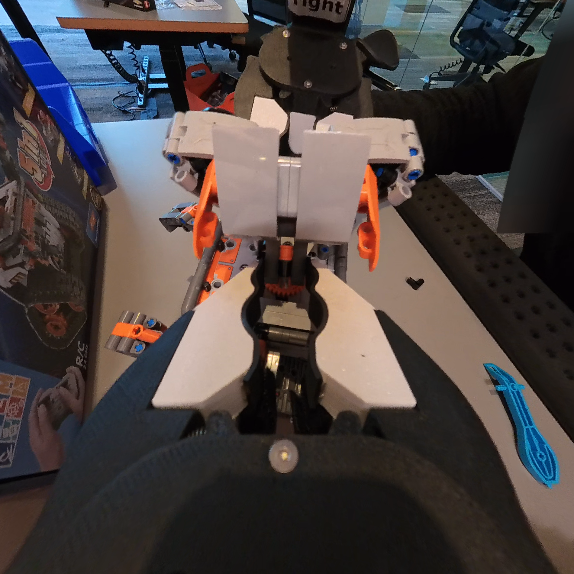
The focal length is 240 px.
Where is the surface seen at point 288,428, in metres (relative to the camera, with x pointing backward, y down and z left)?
(-0.212, 0.123, -0.001)

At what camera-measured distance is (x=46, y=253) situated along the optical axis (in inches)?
7.62

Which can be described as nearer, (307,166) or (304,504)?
(304,504)

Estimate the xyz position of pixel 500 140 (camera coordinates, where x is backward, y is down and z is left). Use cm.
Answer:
(-33.1, -19.9, -28.9)

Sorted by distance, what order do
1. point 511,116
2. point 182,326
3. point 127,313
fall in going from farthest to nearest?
point 511,116
point 127,313
point 182,326

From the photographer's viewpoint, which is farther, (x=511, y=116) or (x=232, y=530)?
(x=511, y=116)

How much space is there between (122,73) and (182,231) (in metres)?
1.981

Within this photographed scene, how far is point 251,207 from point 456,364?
0.269 metres

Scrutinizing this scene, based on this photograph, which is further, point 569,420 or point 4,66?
point 569,420

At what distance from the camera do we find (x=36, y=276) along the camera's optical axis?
178 millimetres

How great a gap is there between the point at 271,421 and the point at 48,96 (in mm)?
570

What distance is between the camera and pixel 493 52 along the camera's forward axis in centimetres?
211.1

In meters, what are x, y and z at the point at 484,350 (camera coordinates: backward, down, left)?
(-0.264, 0.068, -0.212)

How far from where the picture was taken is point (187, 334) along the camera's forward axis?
8.3cm

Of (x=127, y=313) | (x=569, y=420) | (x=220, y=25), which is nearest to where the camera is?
(x=127, y=313)

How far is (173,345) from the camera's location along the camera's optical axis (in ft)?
0.259

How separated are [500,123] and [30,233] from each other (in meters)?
0.525

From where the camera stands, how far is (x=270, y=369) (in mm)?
145

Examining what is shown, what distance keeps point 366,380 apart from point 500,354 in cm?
28.7

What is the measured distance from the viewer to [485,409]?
0.233 meters

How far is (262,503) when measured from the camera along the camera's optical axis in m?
0.043

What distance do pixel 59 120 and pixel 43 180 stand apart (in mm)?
117

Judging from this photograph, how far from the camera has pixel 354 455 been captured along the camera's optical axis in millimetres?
49
